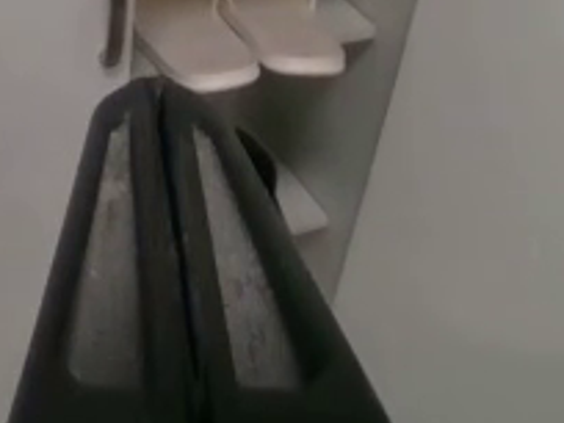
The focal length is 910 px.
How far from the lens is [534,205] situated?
63.8 cm

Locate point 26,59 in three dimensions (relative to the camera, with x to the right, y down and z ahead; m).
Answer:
(-0.134, -0.080, 0.462)

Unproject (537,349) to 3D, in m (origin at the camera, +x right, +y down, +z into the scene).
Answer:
(0.170, 0.094, 0.691)

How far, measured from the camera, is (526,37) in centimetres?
58.6

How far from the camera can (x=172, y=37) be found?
60.1 centimetres

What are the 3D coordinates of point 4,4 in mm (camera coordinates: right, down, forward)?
(-138, -104, 434)

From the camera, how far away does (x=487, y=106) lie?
62.6cm

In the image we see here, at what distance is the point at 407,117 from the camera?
670mm

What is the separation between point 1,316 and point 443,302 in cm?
33.1

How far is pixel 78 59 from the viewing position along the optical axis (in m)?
0.48

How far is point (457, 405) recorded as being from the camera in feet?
2.50

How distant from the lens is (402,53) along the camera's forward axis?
659 mm

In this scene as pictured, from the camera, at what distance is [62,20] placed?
18.05 inches

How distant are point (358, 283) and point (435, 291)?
71 mm
